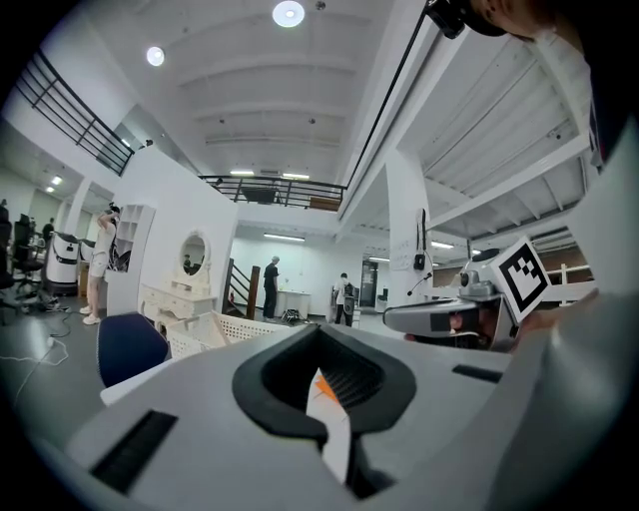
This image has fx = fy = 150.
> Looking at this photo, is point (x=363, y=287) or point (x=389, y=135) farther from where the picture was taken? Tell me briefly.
Probably point (x=363, y=287).
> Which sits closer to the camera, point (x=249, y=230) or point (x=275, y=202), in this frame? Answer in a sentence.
Point (x=275, y=202) is closest.
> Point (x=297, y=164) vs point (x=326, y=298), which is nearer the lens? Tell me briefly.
Going with point (x=326, y=298).
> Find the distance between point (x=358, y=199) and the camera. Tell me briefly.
Estimated at 7.3 ft.
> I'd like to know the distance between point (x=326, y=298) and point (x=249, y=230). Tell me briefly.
About 11.0 ft, straight-line.
